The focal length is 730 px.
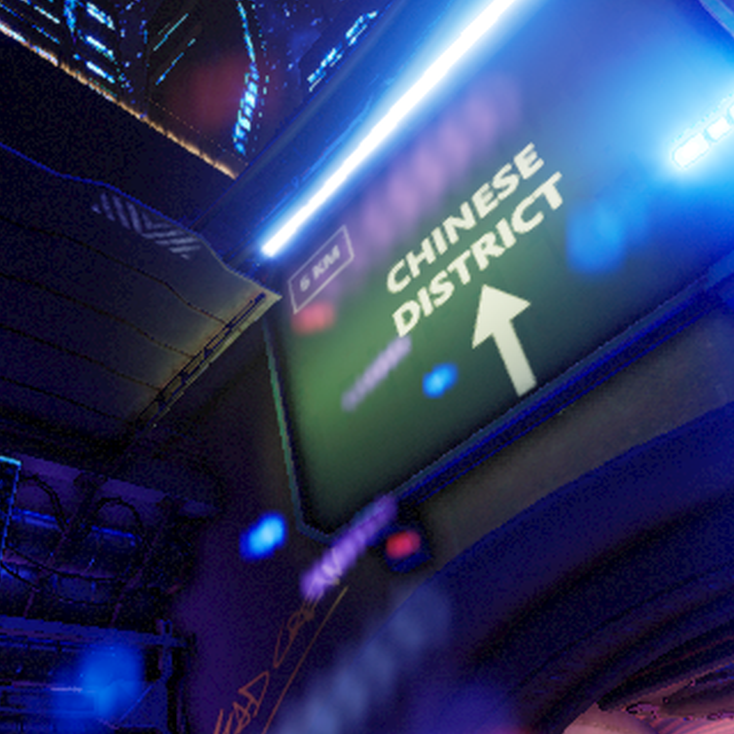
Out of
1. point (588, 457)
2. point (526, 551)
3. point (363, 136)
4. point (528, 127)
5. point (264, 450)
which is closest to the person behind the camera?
point (588, 457)

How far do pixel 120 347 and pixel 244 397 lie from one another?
12.3 ft

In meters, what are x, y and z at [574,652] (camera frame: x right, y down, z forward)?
(3.04, 4.21, 10.37)

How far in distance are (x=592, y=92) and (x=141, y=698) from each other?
10.8 metres

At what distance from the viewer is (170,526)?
12480mm

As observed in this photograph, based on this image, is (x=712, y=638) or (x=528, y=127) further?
(x=712, y=638)

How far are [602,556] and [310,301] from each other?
19.9 ft

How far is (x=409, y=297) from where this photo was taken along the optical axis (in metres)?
10.6

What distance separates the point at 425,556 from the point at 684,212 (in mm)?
4991

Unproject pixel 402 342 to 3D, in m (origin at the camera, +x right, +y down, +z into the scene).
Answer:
(0.49, -0.29, 10.32)

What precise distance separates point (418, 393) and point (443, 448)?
3.21 feet

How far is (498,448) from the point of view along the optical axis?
8713 mm

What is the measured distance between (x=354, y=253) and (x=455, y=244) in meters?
2.15

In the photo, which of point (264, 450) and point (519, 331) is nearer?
point (519, 331)

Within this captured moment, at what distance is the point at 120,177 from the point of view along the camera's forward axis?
7270 cm

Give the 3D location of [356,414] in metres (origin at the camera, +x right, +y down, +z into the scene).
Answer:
(-0.15, 0.71, 10.47)

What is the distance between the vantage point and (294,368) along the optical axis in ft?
39.3

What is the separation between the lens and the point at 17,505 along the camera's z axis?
39.1ft

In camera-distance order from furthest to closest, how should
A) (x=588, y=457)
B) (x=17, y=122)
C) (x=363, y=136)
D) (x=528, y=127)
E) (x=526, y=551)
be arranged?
(x=17, y=122), (x=363, y=136), (x=528, y=127), (x=526, y=551), (x=588, y=457)

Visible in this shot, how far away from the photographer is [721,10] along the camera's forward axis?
27.5 ft

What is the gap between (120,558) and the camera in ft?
40.4

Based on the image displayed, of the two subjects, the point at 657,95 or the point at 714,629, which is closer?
the point at 657,95

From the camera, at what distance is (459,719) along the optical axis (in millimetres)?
11056
